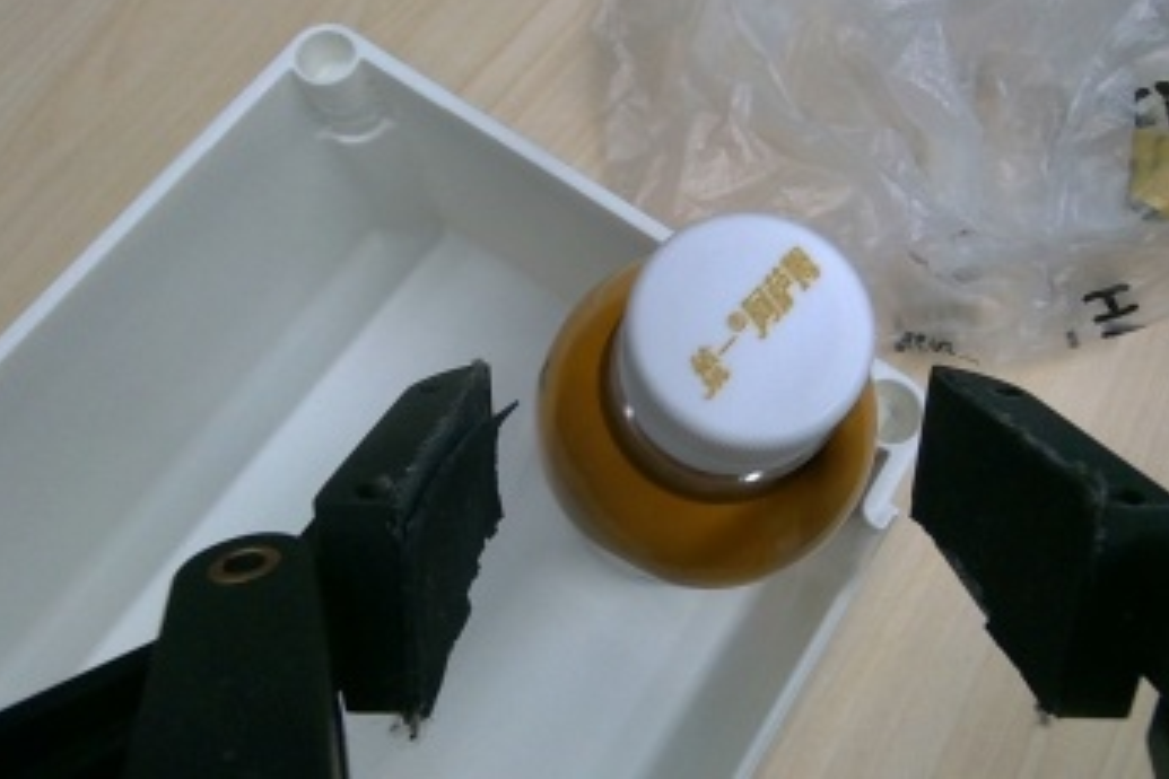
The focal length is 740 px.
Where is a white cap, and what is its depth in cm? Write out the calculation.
Position in the image: (747, 330)
Edge pixels: (634, 291), (855, 402)
Span in the image = √((855 - 634)² + (402 - 291)²) = 247 px
Physical span ≈ 2.9 cm
Depth = focal length × physical span / span in the image = 740 × 2.9 / 247 = 8.7 cm
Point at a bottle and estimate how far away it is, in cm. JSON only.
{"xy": [706, 394], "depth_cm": 8.4}
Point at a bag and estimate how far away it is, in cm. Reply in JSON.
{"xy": [1048, 133], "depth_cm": 24.9}
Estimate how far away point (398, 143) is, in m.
0.224
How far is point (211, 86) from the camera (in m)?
0.284
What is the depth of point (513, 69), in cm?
29.0
